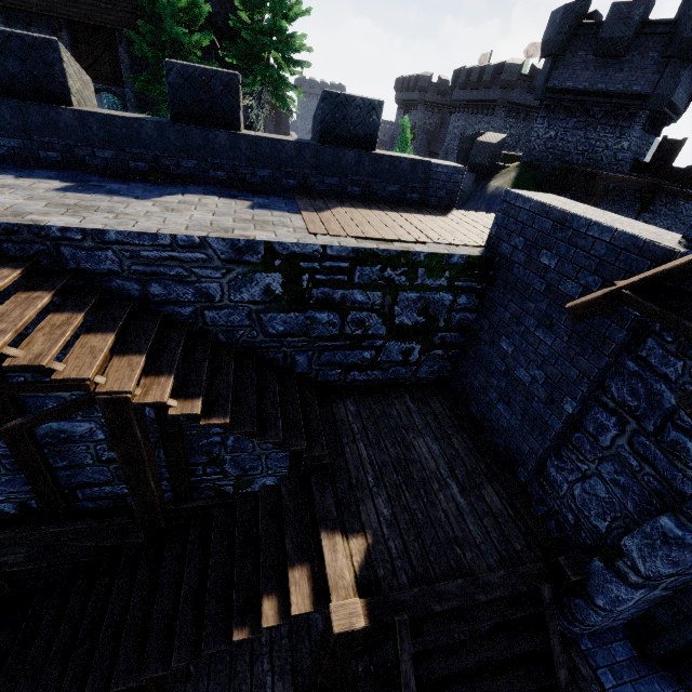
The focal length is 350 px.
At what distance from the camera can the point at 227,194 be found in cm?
704

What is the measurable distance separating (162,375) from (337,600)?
10.8ft

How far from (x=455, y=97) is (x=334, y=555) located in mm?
48964

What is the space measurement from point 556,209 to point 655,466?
3.41 m

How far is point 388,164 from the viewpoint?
26.2 ft

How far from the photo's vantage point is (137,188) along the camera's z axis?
6352 mm

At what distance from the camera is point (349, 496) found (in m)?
4.95

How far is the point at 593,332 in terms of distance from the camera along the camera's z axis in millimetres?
4312

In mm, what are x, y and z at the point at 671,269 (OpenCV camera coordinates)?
(2841, -664, 3016)

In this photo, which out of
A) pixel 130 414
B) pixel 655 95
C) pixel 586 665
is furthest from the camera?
pixel 655 95

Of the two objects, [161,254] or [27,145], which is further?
[27,145]

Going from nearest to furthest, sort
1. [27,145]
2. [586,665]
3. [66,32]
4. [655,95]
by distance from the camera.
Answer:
[586,665] < [27,145] < [655,95] < [66,32]

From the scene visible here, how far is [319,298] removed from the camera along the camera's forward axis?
5.65m

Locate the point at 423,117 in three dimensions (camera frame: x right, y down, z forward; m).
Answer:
(11.19, -33.09, 50.06)

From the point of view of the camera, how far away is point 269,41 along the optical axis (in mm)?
19906

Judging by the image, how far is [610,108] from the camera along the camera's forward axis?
16.8m

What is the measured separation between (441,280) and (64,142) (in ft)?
24.6

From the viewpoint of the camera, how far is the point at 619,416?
412 centimetres

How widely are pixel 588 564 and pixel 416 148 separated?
5765 cm

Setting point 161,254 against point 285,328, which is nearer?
point 161,254

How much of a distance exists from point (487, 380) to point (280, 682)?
6.03 metres

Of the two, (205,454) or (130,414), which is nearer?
(130,414)

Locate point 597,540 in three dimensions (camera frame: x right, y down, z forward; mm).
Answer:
(3196, 2467, 4398)
